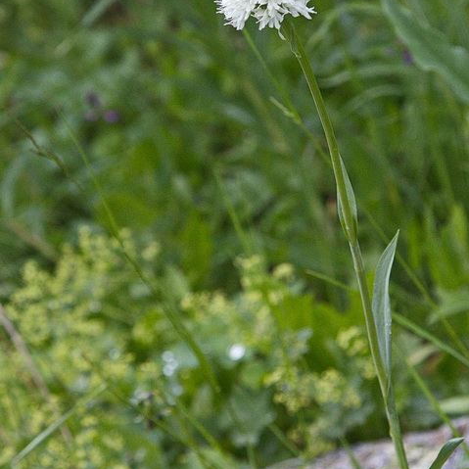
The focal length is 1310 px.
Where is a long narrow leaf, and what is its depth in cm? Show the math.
Position in the image: (385, 304)
Edges: (387, 393), (397, 232)
Span in pixels = sqrt((397 - 387)**2 + (393 - 232)**2) = 161 px
Physical span ~ 8.0 cm
Depth = focal length * physical span / span in pixels = 1310 * 8.0 / 161 = 65.1 cm
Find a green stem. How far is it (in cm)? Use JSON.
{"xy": [376, 351], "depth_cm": 64.6}
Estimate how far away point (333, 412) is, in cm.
97.2
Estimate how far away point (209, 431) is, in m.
1.028
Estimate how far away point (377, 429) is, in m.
1.020
